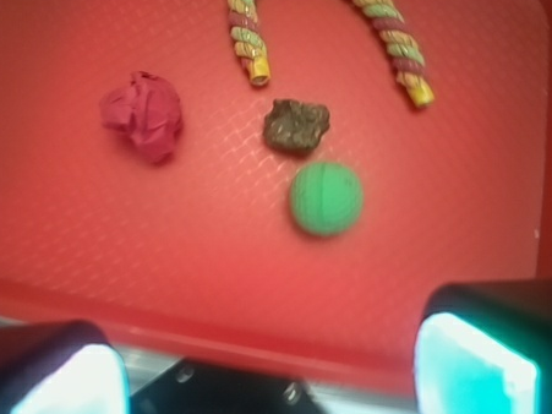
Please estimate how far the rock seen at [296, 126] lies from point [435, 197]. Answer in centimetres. Approximately 9.7 cm
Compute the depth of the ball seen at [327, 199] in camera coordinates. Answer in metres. Approximately 0.206 m
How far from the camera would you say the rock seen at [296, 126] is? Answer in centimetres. Approximately 22.0 cm
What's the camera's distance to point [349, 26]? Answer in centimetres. Approximately 25.4 cm
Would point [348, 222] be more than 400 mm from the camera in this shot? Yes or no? No
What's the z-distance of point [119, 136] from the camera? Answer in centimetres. Approximately 24.0 cm
